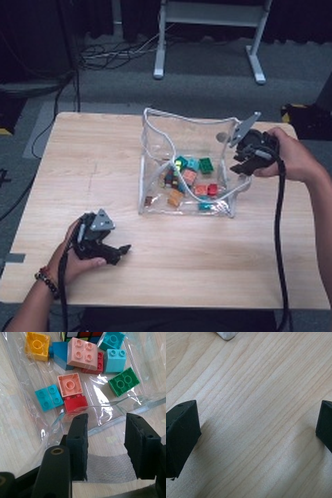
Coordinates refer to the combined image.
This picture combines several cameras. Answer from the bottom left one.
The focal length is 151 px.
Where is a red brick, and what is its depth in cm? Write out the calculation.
Location: (75, 405)
Opposite edges: (64, 406), (86, 401)
Apparent size = √((86 − 64)² + (406 − 401)²) = 23 px
Physical size ≈ 3.3 cm
Depth = focal length × physical size ÷ apparent size = 151 × 3.3 ÷ 23 = 21.7 cm
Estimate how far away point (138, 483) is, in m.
0.269
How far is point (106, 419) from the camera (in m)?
0.257
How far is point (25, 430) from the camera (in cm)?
22.4
